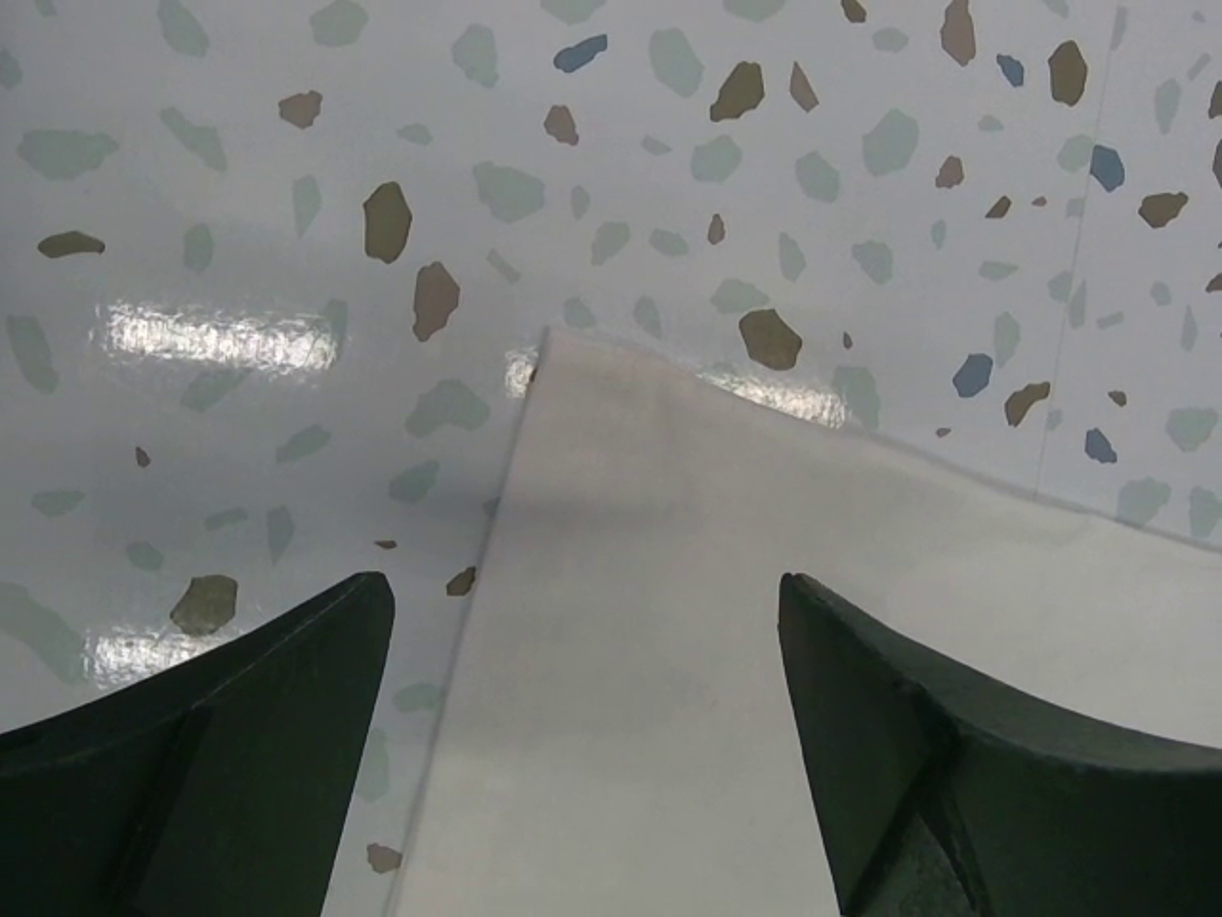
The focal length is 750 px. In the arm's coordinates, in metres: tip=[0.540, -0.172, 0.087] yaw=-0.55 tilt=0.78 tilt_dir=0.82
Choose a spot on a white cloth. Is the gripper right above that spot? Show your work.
White cloth: pixel (617, 774)
Going straight down, the gripper lands at: (544, 530)
Error right in the image ≈ 0.023 m
Error up in the image ≈ -0.077 m
Image right, in the arm's axes = (cos(yaw), sin(yaw)) = (cos(-0.55), sin(-0.55)) = (0.853, -0.523)
Image up, in the arm's axes = (-sin(yaw), cos(yaw)) = (0.523, 0.853)
Move = error right × image right + error up × image up = 0.023 × (0.853, -0.523) + (-0.077) × (0.523, 0.853) = (-0.021, -0.078) m
Goal = tip + move = (0.540, -0.172) + (-0.021, -0.078) = (0.519, -0.250) m
Distance to move = √((-0.021)² + (-0.078)²) = 0.081 m
Lined up (within 0.02 m)? 0.081 ≥ 0.02, so no
